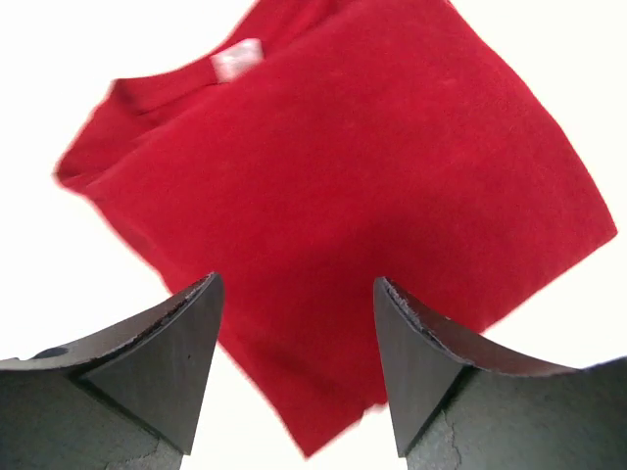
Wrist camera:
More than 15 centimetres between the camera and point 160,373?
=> no
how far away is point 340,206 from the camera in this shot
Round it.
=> approximately 21 centimetres
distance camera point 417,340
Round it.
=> approximately 9 centimetres
